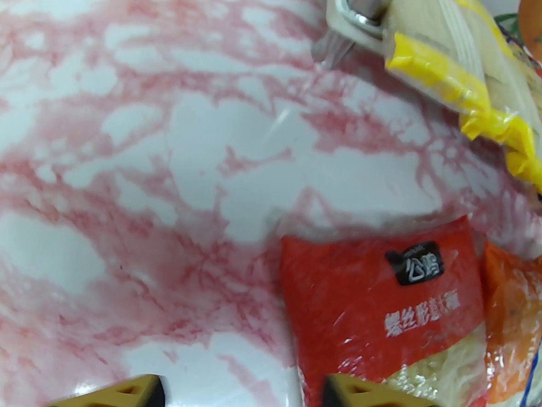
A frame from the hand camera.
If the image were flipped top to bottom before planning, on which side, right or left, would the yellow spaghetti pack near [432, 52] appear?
right
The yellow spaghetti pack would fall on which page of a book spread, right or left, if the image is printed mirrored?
left
